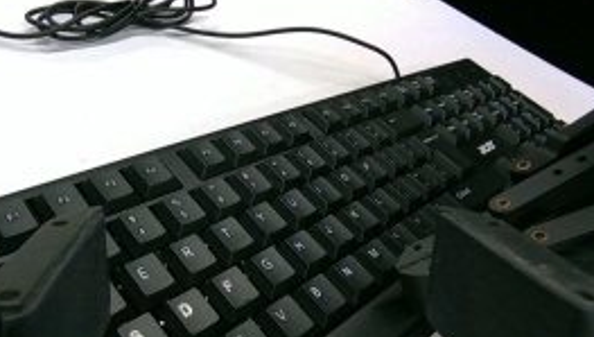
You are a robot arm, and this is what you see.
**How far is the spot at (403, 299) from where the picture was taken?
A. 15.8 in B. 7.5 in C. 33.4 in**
B

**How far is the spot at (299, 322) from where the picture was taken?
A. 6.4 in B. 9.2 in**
A

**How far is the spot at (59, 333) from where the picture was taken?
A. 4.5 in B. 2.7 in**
B

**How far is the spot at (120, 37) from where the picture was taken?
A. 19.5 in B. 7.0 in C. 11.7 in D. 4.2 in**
C

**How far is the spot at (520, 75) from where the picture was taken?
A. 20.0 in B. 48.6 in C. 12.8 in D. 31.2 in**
A

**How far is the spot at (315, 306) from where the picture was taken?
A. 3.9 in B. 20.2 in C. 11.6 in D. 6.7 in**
D

